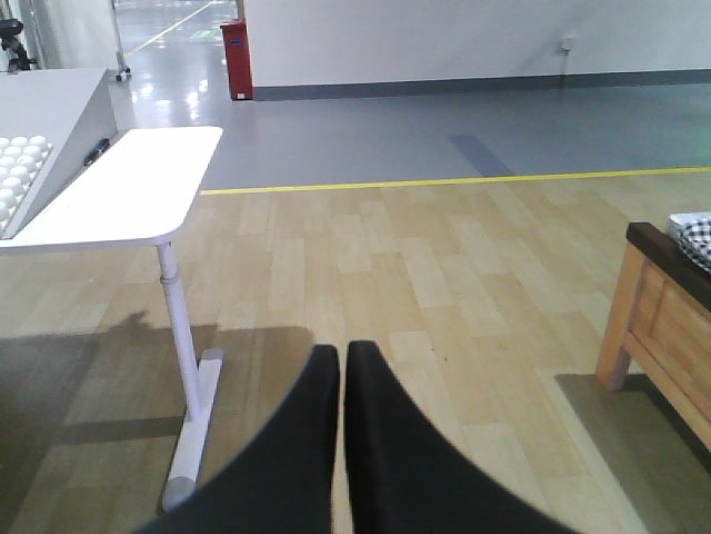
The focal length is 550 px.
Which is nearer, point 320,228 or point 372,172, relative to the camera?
point 320,228

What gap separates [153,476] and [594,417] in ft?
3.38

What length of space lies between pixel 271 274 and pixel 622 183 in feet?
5.91

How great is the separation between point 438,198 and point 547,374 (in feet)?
3.98

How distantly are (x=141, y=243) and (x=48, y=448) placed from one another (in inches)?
29.78

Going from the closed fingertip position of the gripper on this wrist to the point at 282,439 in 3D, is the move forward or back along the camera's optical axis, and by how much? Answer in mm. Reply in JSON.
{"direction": "back", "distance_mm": 41}

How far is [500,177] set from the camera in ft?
9.07

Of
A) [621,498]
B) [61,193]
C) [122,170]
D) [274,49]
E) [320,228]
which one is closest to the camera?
[61,193]

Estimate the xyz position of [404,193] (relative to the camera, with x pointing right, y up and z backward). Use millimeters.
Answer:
(291, 243, -2598)

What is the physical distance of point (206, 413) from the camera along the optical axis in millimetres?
1317

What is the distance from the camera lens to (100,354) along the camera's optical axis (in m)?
1.58

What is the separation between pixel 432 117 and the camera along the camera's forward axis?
12.329ft

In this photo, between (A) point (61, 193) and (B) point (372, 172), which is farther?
(B) point (372, 172)

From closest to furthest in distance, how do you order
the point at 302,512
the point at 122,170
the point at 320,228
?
1. the point at 302,512
2. the point at 122,170
3. the point at 320,228

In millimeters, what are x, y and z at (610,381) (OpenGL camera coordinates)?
(680, -348, -1409)

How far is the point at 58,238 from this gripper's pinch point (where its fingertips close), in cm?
80.9

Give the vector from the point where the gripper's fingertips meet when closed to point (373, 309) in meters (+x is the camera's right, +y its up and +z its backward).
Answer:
(0.096, -0.179, -1.627)

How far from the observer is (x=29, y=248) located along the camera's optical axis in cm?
80.4

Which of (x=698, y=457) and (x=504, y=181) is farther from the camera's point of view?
(x=504, y=181)

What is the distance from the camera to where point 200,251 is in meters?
2.11

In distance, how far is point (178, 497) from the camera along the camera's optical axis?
1.12 meters

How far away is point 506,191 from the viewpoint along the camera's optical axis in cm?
259.6

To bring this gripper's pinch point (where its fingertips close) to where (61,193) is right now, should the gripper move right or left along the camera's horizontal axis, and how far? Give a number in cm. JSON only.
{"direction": "left", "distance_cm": 48.9}

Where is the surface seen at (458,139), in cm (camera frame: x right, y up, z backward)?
(69.4, 63.4, -332.5)

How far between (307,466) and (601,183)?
9.516 ft

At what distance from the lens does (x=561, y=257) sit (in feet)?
6.64

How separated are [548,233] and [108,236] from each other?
181.7 cm
